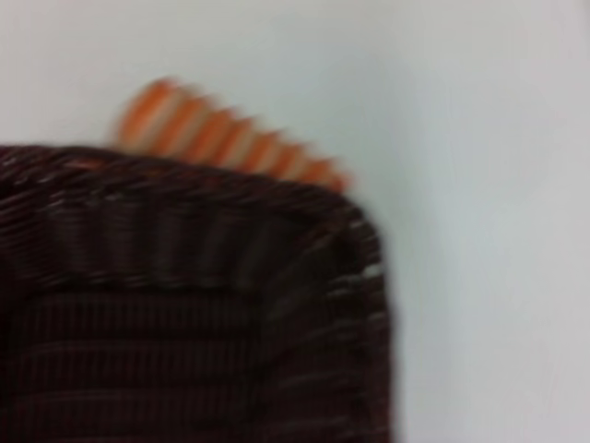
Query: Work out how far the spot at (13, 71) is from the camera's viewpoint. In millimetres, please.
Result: 336 millimetres
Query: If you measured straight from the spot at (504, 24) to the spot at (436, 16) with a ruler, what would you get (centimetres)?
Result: 5.6 centimetres
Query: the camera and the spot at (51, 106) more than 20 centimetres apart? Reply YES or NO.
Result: YES
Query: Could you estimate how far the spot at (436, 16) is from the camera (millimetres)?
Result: 408 millimetres
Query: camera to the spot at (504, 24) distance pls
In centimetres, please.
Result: 42.3 centimetres
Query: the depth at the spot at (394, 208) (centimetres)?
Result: 37.3 centimetres
